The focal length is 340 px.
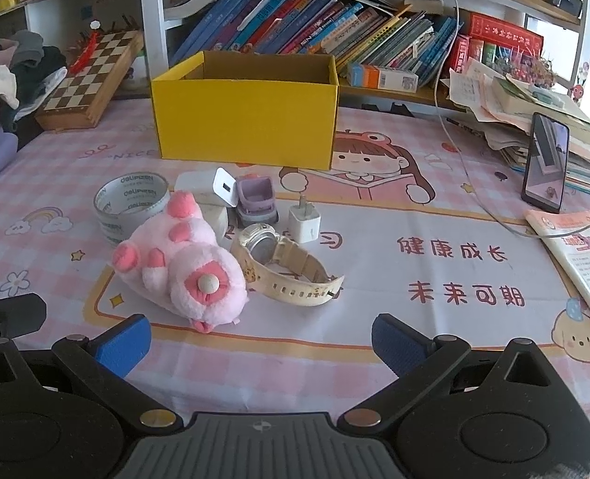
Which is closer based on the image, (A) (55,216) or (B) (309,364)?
(B) (309,364)

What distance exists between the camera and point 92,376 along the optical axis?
0.064 m

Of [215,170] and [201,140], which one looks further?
[201,140]

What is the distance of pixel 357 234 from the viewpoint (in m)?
0.361

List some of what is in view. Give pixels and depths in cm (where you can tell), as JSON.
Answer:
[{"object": "small lilac toy", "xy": [255, 199], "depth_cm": 35.0}, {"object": "box", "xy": [246, 111], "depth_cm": 40.6}, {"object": "white charger plug", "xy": [304, 223], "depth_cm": 33.0}, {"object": "cream watch", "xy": [285, 267]}, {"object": "white adapter block", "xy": [209, 188], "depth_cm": 30.9}]

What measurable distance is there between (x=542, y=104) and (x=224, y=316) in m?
0.599

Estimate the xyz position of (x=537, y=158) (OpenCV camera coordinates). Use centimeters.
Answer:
(38.8, -12.5, 44.3)

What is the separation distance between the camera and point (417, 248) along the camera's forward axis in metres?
0.350

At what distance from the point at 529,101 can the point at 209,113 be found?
0.522m

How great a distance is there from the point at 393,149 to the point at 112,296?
44.7 cm

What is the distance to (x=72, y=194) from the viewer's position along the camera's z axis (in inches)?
15.34

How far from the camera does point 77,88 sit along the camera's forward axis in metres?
0.543

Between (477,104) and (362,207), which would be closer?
(362,207)

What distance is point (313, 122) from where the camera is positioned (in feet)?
1.346

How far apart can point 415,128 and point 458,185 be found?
0.648ft

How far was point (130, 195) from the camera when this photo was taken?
1.187 feet

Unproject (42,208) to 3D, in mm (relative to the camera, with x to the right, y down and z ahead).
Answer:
(-324, -39, 364)

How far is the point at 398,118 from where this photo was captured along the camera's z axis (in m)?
0.639
